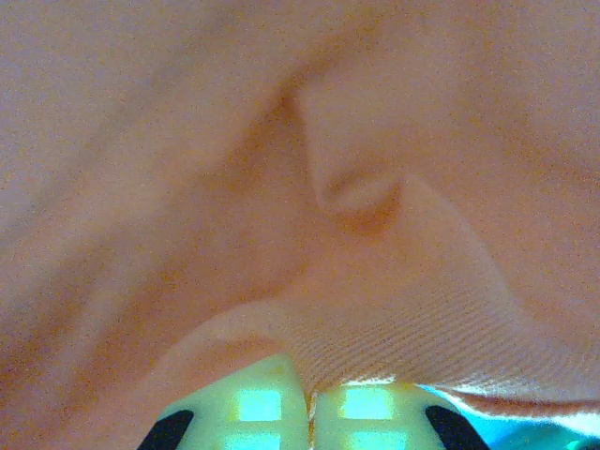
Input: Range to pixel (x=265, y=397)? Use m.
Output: 0.071 metres
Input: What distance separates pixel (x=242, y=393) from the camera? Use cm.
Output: 7.1 centimetres
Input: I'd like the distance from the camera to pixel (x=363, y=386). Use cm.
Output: 7.1 centimetres
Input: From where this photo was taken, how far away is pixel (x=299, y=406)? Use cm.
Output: 6.5 centimetres
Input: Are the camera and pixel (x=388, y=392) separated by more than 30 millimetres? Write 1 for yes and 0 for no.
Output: 1
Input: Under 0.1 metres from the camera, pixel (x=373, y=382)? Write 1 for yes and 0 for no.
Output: 1
